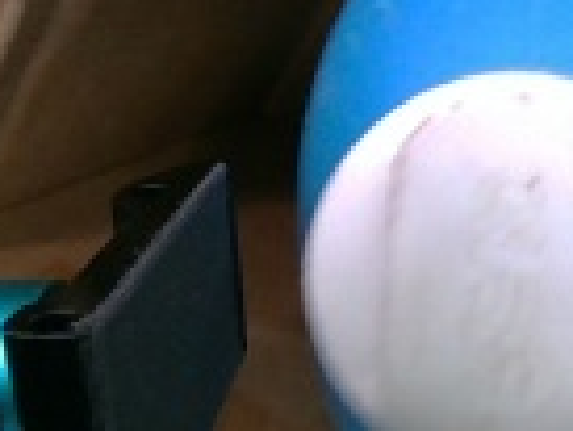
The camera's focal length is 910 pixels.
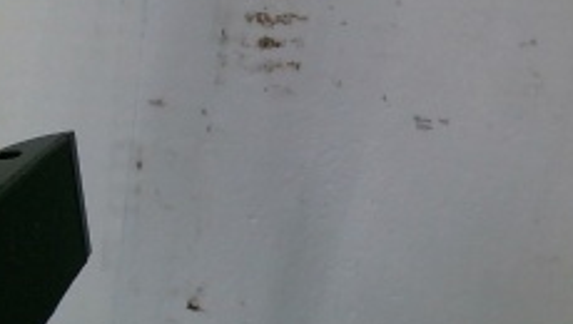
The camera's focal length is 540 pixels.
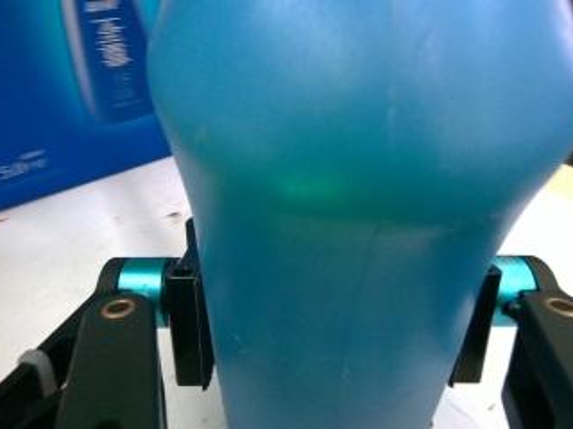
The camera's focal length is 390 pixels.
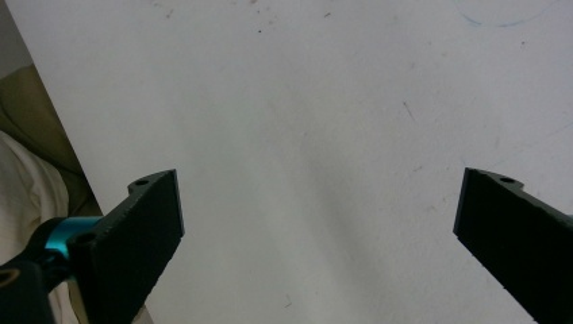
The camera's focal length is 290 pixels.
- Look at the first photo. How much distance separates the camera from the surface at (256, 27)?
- 9.3 inches.
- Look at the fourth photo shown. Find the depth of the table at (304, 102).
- 8.3 inches.
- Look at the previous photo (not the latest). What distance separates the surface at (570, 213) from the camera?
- 11.2 inches.
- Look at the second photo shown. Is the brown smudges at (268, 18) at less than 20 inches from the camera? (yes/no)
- Yes.
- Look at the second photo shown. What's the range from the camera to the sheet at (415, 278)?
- 10.4 inches.
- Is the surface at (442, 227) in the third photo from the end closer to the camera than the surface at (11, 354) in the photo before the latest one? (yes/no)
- No.
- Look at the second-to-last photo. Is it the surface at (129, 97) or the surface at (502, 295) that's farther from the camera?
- The surface at (129, 97).
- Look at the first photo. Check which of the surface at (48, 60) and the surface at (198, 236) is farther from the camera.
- The surface at (48, 60).
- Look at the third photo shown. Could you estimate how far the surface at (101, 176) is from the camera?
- 13.0 inches.
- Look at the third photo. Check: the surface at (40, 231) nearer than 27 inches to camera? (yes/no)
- Yes.
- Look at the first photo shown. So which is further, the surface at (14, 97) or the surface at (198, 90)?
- The surface at (198, 90).
